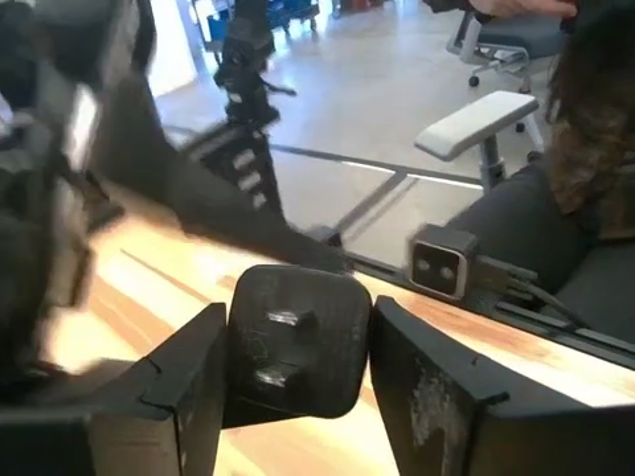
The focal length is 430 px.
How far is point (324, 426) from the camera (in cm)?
27.8
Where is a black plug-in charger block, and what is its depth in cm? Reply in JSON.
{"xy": [296, 340], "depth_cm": 9.4}
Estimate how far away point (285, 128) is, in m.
3.02
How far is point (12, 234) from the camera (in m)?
0.10
